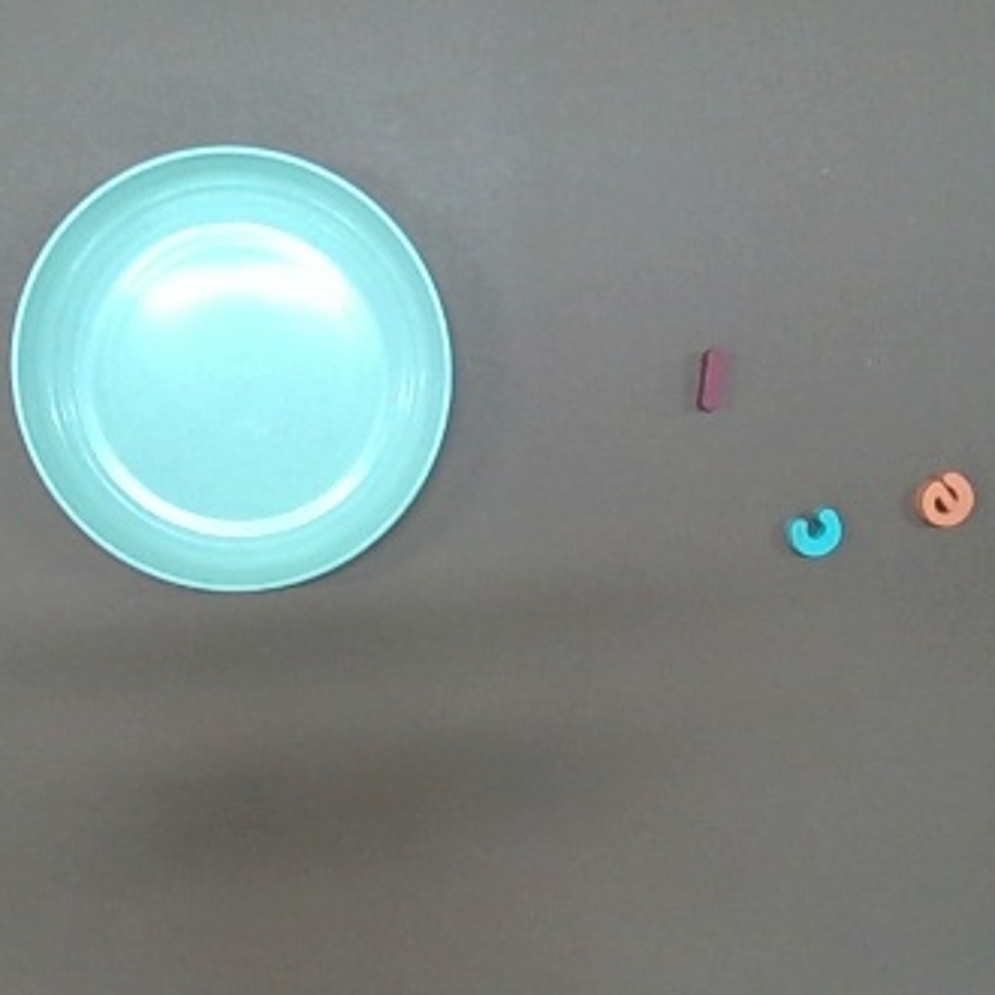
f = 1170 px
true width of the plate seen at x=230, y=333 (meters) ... 0.20
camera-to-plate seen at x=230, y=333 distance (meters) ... 0.54
